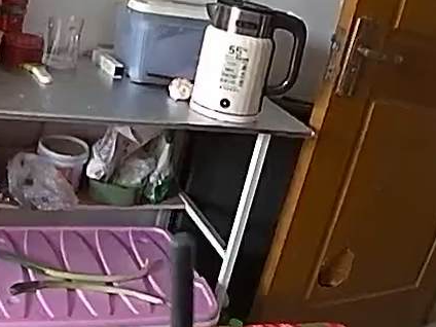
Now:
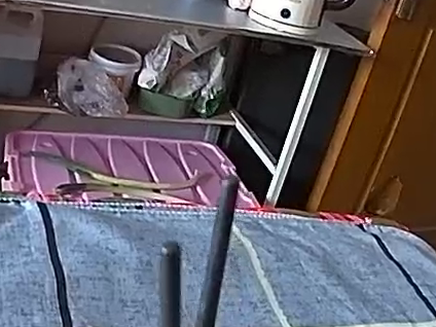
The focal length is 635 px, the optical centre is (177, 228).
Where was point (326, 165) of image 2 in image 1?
[276, 242]
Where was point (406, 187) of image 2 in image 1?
[358, 256]
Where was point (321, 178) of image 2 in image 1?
[272, 255]
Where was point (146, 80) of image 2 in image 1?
[94, 171]
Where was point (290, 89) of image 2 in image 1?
[237, 171]
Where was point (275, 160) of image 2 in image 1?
[224, 243]
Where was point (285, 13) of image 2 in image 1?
[224, 103]
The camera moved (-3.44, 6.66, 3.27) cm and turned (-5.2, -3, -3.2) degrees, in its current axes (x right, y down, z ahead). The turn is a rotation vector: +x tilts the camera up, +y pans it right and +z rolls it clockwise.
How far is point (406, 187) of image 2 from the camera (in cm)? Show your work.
Match in image 1: (358, 256)
Lens distortion: too large to triangulate
Depth ≈ 164.1 cm
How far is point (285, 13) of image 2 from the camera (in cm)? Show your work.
Match in image 1: (224, 103)
Lens distortion: too large to triangulate
Depth ≈ 118.7 cm
